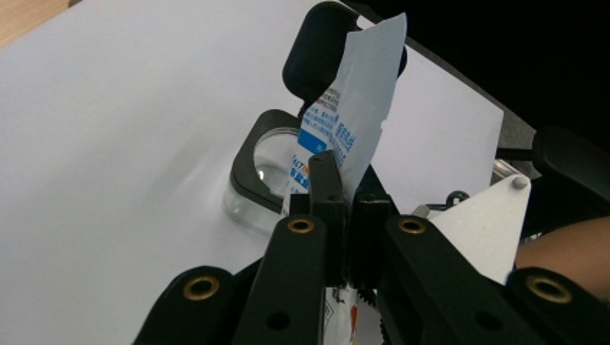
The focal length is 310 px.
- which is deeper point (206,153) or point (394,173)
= point (394,173)
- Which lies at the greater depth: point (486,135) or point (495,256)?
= point (486,135)
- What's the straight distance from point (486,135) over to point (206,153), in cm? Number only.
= 38.2
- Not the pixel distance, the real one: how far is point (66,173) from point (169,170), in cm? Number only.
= 7.7
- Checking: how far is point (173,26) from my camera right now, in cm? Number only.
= 34.2
